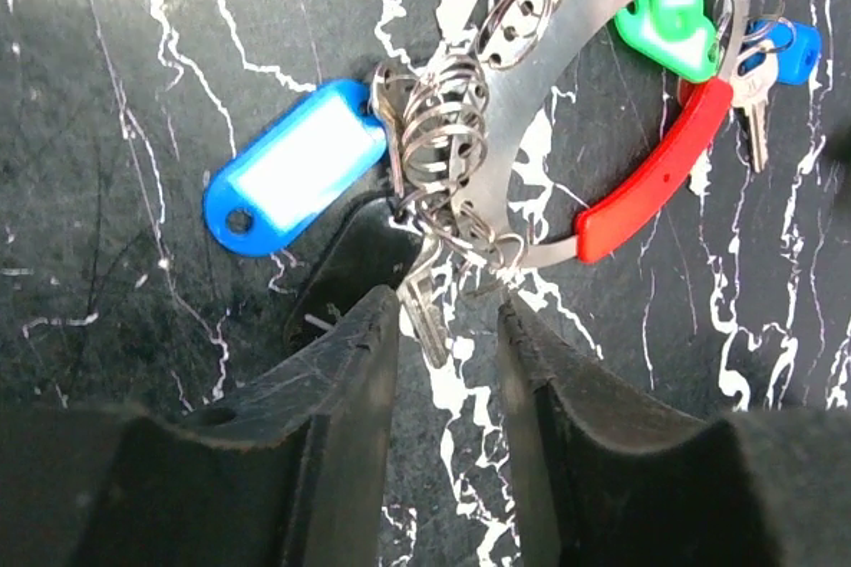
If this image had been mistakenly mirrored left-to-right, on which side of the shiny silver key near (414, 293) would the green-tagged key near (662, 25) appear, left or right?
left
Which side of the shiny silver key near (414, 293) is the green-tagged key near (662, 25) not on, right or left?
left
